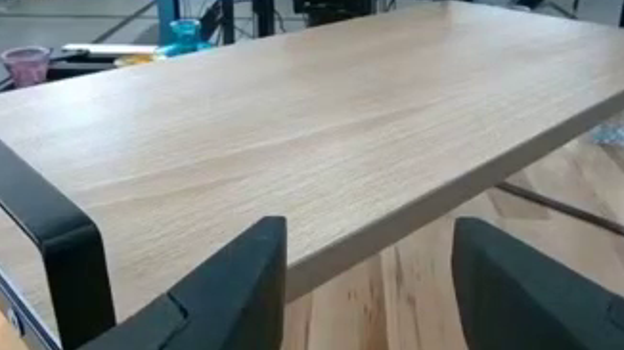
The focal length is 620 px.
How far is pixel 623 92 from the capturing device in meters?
0.295

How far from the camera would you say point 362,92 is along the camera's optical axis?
0.945 feet

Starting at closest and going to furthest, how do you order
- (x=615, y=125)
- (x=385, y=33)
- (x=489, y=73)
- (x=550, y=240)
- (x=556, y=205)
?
(x=489, y=73) → (x=385, y=33) → (x=550, y=240) → (x=556, y=205) → (x=615, y=125)

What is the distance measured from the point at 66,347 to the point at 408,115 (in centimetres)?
17.5

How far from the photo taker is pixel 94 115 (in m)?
0.262

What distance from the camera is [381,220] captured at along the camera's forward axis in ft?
0.619

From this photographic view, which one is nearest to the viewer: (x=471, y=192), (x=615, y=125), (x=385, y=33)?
(x=471, y=192)

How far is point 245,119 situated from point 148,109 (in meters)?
0.045

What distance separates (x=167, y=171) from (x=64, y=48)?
28.08 inches

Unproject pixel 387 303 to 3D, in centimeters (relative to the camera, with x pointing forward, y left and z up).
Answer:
(38.0, -4.6, -7.7)

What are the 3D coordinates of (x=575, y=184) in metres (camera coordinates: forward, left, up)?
(0.514, -0.219, -0.008)

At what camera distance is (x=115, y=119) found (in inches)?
10.13

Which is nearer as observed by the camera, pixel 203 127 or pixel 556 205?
pixel 203 127

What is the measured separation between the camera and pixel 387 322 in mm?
364

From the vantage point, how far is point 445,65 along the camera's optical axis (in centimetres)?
32.7

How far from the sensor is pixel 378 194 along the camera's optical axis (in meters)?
0.200

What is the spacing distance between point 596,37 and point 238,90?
0.798 ft

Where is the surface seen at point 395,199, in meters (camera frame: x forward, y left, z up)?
(0.197, -0.026, -0.008)

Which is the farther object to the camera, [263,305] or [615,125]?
[615,125]

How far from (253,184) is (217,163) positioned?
0.022 metres

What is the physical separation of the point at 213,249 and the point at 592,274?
1.026 ft

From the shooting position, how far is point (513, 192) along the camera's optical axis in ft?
1.644

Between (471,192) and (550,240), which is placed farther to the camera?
(550,240)
